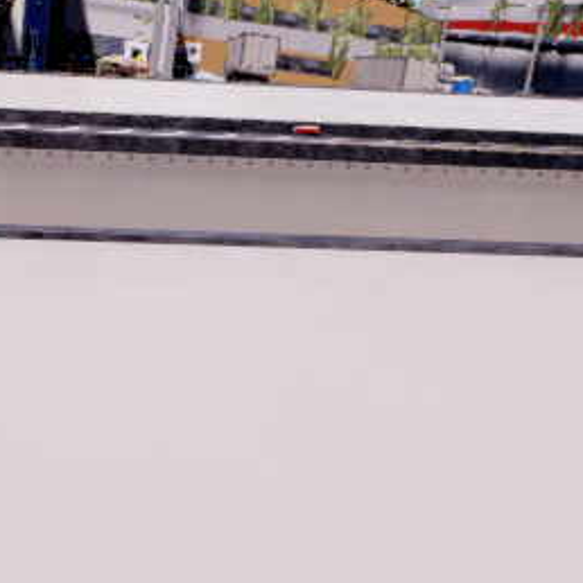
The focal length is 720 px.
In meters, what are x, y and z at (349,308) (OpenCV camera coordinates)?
(0.12, 0.03, 1.66)

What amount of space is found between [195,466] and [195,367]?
30 centimetres

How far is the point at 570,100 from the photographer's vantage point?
7.17 metres

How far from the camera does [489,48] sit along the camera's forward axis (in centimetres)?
7228

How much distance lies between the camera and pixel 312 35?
212 feet

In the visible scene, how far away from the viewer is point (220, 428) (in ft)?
3.79

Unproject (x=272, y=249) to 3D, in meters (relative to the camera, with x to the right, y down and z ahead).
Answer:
(-0.06, -0.13, 2.01)

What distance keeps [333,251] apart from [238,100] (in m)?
3.62

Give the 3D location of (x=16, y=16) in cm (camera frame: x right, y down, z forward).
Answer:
(-1430, -1432, 3480)

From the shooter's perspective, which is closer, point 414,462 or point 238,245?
point 414,462

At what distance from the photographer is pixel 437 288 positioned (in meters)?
1.84

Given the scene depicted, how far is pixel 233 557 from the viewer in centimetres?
90

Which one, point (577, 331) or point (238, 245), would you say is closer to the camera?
point (577, 331)

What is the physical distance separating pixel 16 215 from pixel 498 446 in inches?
145

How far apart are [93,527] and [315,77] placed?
6878cm

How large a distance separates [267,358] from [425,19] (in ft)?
232

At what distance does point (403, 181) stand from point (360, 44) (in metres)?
65.6

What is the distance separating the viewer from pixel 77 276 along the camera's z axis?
5.56 feet

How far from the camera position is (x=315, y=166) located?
14.3ft

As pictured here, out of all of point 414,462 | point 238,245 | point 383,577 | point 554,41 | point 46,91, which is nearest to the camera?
point 383,577

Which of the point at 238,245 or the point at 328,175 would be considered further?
the point at 328,175

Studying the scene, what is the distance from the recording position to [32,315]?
147 cm

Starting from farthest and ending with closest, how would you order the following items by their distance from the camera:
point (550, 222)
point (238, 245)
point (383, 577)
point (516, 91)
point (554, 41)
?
point (516, 91) > point (554, 41) > point (550, 222) > point (238, 245) > point (383, 577)
